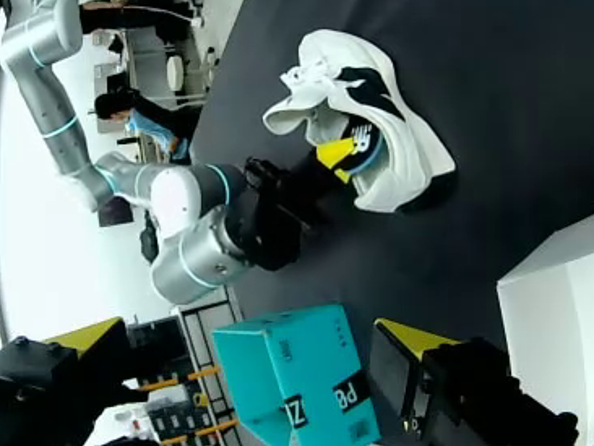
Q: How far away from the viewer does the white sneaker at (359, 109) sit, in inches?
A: It's about 13.6 in away.
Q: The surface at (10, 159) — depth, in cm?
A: Depth: 267.3 cm.
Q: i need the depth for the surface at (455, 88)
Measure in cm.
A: It's roughly 32.4 cm from the lens.
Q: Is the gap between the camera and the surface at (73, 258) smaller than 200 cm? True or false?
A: false
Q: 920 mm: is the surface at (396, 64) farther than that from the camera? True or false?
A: false
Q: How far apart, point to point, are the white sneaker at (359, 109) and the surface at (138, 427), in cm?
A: Just about 345.3 cm.
